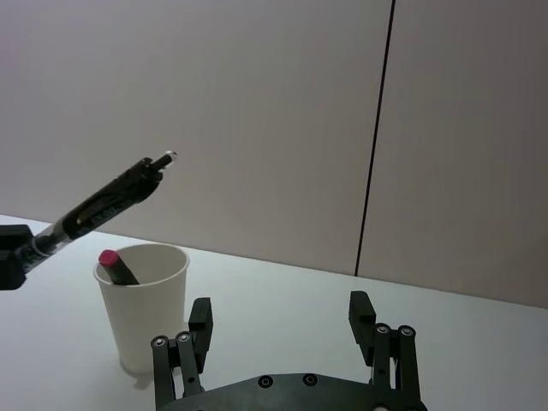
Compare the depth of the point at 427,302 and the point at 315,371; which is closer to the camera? the point at 315,371
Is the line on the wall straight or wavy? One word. Straight
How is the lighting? Somewhat dim and soft
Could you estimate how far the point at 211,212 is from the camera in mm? 574 millimeters
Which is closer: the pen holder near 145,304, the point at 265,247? the pen holder near 145,304
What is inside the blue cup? The cup is white, not blue, and it holds a dark stick-like object with a reddish-pink end.
